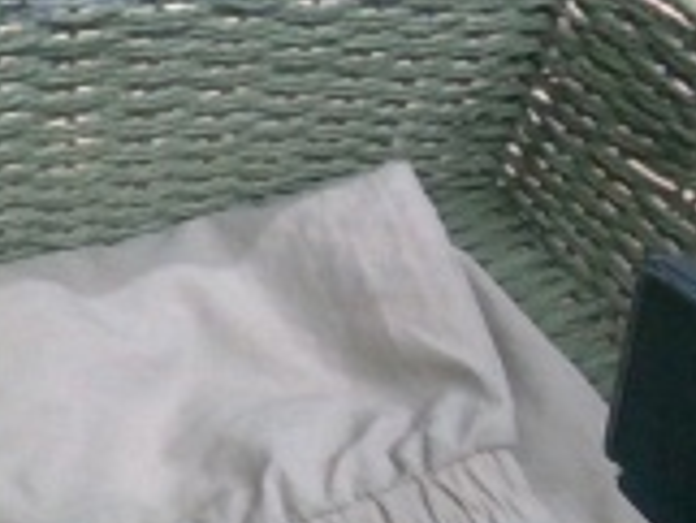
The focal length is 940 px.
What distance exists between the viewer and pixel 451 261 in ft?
0.997

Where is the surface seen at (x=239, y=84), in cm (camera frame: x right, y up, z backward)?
(-3.7, 5.9, -31.5)

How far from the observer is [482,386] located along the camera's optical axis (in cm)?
27.4

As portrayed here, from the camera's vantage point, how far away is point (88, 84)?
28.3 cm

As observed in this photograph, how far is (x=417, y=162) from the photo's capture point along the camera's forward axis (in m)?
0.390

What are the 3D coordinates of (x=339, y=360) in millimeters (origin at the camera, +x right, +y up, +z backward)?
(-4, -31, -299)

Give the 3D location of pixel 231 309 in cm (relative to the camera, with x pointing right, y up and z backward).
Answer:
(-4.0, -1.6, -31.3)

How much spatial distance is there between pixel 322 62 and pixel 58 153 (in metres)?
0.096

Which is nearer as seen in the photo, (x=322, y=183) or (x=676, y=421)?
(x=676, y=421)

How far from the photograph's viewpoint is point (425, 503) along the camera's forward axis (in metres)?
0.249

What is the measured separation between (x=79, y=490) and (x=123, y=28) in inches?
5.37

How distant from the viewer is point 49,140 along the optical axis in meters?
0.289

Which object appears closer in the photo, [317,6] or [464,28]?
[317,6]

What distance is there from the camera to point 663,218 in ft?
1.129

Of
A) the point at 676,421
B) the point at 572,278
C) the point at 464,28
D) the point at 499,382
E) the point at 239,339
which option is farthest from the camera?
the point at 572,278

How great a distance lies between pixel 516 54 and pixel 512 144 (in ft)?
0.146

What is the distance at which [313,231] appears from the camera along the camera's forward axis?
0.319 meters

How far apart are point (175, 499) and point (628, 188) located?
199 millimetres

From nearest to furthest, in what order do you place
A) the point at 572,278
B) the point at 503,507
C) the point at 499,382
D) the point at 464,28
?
the point at 503,507 < the point at 499,382 < the point at 464,28 < the point at 572,278

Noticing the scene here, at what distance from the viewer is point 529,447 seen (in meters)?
0.283

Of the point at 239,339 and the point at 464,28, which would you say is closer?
the point at 239,339

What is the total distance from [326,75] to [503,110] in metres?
0.088

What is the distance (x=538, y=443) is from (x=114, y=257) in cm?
14.9
